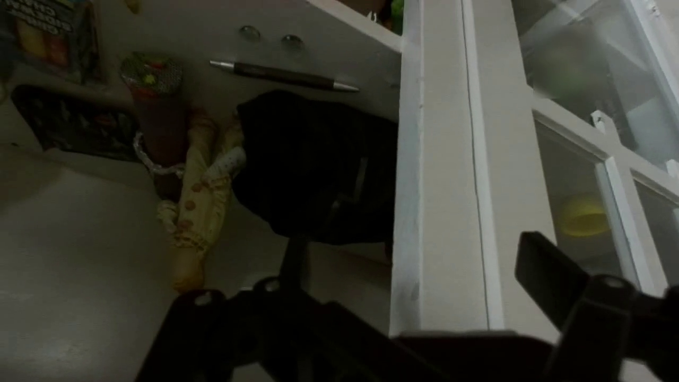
what is distance of the spot at x=104, y=303 to the camera
approx. 50.0 cm

Which of these is closer to the viewer: the spot at x=189, y=58 or the spot at x=129, y=332?
the spot at x=189, y=58

Which one's nearer, the spot at x=414, y=173 or the spot at x=17, y=117?
the spot at x=414, y=173

At what distance from the camera does the spot at x=231, y=117 appear?
approx. 41.1 cm

Quick sanity check: the spot at x=166, y=254 more than 42 cm out from the camera? Yes or no?
yes

Estimate the true distance between the spot at x=231, y=117 and the spot at x=414, y=173.
approx. 24.6 cm

